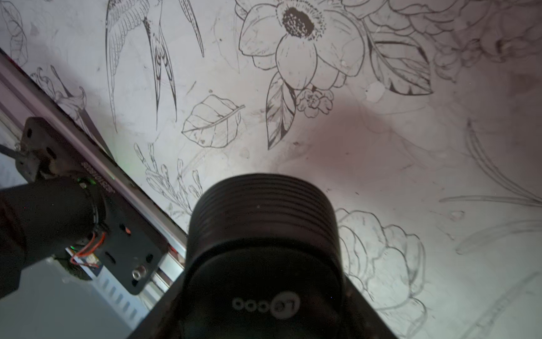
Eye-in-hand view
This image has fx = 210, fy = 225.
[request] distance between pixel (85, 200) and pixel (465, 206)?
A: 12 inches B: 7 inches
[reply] A
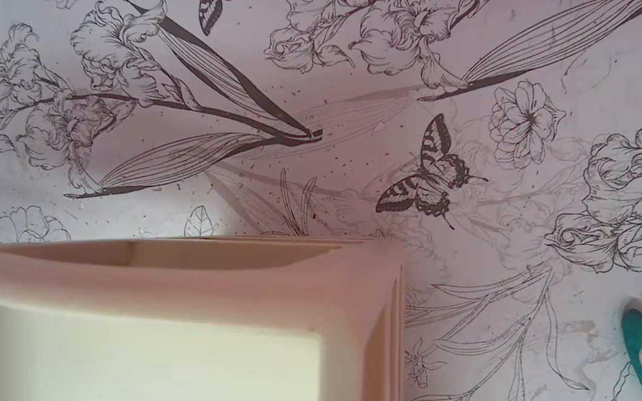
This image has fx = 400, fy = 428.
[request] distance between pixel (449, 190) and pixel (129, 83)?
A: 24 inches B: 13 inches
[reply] B
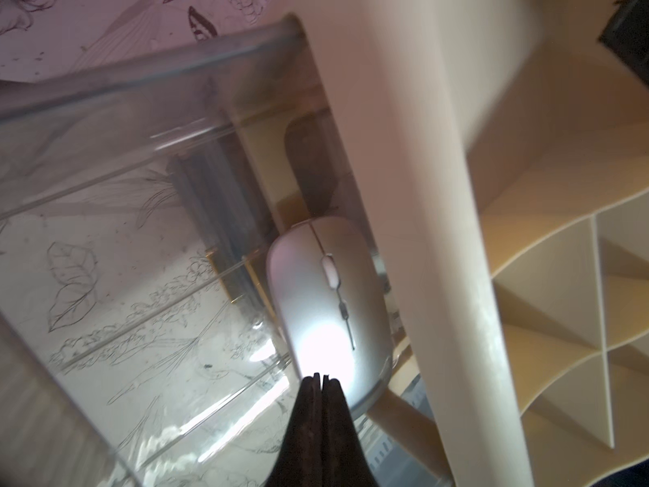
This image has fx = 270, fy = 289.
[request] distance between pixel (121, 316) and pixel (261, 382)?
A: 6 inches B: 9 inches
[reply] A
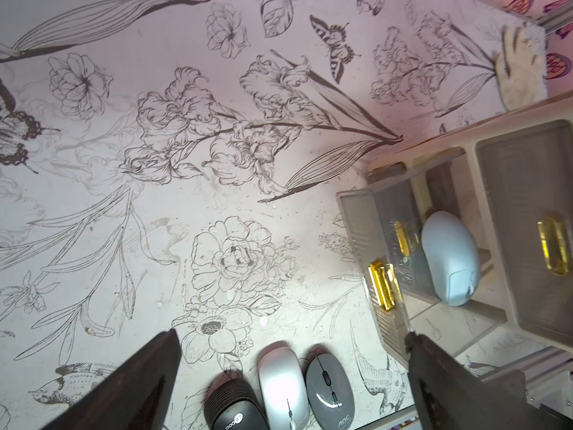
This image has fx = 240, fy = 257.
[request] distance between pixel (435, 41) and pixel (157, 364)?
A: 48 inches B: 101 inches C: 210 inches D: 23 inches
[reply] D
